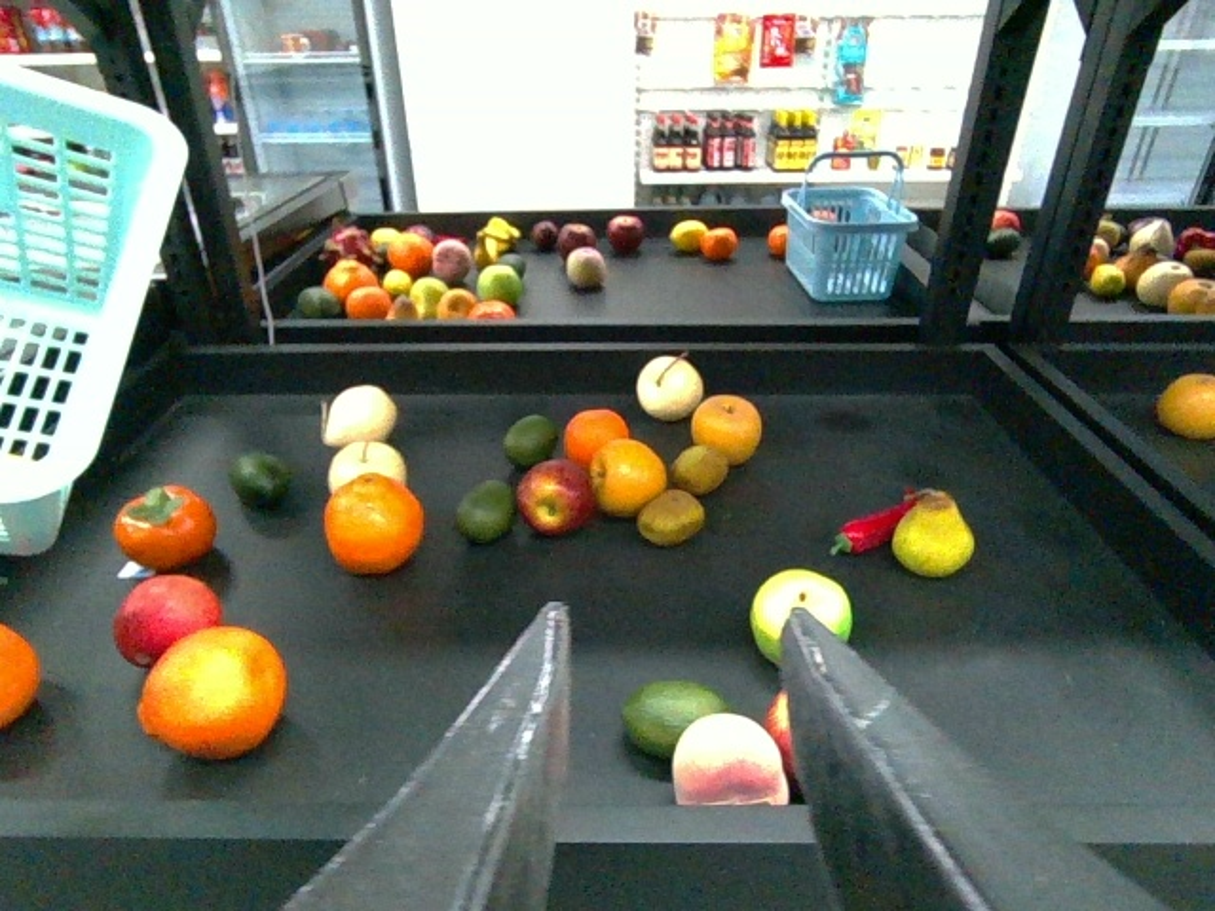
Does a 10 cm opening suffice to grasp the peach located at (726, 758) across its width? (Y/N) Y
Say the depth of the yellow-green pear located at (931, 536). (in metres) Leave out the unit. 0.738
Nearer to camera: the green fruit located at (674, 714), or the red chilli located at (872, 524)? green fruit
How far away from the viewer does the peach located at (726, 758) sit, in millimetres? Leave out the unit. 498
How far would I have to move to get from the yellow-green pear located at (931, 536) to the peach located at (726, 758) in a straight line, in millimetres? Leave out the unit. 361
